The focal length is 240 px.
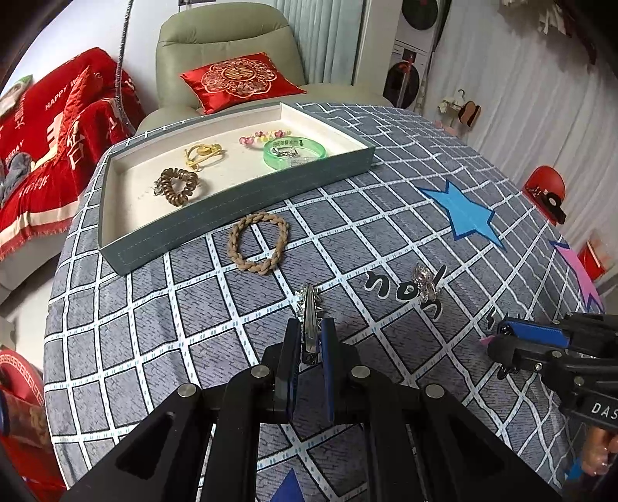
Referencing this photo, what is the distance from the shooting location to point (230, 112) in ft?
0.97

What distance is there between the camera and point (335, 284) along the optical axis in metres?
0.17

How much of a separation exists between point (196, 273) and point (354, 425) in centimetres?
14.7

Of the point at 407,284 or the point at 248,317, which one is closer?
the point at 248,317

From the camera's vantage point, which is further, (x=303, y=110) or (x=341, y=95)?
(x=341, y=95)

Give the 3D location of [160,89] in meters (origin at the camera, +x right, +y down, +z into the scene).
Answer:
(-0.703, -0.814, 0.713)

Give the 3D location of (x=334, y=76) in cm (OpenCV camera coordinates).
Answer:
(12.1, -99.4, 97.3)

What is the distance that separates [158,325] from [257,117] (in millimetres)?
341

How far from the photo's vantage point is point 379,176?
0.27m

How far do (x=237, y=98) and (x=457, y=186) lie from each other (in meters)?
0.79

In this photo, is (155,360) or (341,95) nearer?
(155,360)

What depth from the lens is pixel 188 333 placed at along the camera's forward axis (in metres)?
0.14

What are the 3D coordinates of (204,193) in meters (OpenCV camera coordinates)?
(-0.107, -0.070, 0.213)

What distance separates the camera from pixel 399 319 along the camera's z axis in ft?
0.51

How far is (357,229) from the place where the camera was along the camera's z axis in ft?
0.67

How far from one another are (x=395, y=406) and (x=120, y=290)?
7.84 inches

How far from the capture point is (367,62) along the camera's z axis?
0.94m

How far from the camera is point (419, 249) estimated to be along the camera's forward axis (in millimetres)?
198

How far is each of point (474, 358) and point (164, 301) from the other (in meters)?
0.23

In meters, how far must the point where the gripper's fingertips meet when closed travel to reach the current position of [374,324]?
0.05

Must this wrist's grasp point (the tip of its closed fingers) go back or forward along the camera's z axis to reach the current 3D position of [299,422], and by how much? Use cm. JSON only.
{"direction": "back", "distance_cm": 2.0}

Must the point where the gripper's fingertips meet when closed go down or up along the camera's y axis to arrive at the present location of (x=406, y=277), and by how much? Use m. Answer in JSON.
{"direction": "up", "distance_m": 0.025}

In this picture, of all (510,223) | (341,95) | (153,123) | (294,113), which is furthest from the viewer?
(341,95)

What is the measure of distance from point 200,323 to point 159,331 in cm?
3.1

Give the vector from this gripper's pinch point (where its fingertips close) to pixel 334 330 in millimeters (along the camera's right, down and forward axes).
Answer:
(11, -4, -24)

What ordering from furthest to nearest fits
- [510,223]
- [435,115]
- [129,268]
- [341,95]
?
[435,115] → [341,95] → [510,223] → [129,268]

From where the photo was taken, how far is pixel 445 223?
229 millimetres
